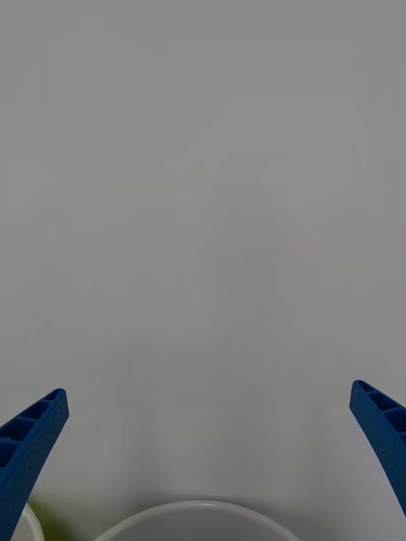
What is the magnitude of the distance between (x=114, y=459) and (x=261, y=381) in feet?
0.431

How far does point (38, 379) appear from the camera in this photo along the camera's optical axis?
0.265 meters

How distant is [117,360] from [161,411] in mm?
48

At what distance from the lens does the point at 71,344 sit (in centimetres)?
25.7

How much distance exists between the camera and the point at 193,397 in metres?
0.256

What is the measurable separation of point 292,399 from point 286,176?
0.144 m

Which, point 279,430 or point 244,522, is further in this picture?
point 244,522

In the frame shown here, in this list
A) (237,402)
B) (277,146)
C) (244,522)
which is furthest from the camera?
(244,522)

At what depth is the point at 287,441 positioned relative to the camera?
0.847 ft

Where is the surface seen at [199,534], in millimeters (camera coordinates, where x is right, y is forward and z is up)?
(-3, 284, -205)

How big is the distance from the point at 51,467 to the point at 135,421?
0.302 ft

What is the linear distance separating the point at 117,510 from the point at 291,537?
0.456 ft

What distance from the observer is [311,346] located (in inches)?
9.54

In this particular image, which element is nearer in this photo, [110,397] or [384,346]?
[384,346]

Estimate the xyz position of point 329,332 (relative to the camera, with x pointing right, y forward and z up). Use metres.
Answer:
(0.081, 0.240, -0.039)

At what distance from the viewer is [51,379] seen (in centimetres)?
26.3

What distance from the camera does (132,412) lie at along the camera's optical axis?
26.4 centimetres

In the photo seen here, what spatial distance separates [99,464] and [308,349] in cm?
18.4

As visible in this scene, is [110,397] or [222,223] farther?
[110,397]

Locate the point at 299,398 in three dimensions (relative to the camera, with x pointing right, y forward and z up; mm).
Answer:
(65, 250, -86)

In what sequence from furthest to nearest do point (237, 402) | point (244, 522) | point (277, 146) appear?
point (244, 522), point (237, 402), point (277, 146)

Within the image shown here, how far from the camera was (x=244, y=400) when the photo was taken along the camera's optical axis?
0.830 ft

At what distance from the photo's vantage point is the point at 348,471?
0.261 metres
